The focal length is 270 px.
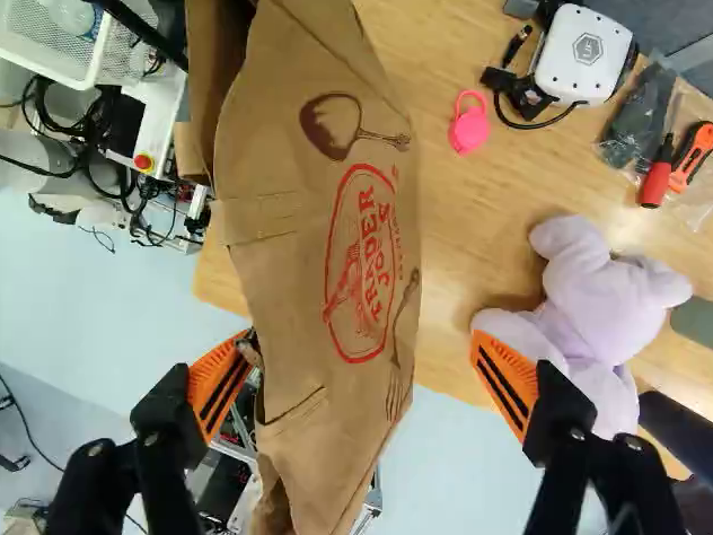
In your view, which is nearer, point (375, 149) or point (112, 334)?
point (375, 149)

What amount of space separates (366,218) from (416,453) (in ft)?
4.840

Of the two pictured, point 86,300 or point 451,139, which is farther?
point 86,300

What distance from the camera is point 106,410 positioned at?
1327 mm

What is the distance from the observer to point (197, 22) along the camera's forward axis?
100mm

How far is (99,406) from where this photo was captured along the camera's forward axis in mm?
1324

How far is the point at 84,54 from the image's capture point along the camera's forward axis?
479 millimetres

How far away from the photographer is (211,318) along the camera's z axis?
4.002 ft

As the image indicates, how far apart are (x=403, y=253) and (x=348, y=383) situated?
0.199 metres

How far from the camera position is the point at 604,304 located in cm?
31.7

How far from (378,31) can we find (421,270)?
34.6 cm

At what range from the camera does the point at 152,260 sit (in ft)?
3.876

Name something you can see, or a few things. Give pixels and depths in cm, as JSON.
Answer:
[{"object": "bag", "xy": [323, 220], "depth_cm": 17.7}]

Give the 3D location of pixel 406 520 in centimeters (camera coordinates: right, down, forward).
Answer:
(27.2, 138.2, 140.0)

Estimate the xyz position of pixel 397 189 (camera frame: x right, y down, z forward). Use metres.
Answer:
(0.047, -0.089, 0.311)

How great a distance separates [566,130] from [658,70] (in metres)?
0.146

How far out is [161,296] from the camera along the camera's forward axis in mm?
1211

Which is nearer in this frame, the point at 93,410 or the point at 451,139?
the point at 451,139
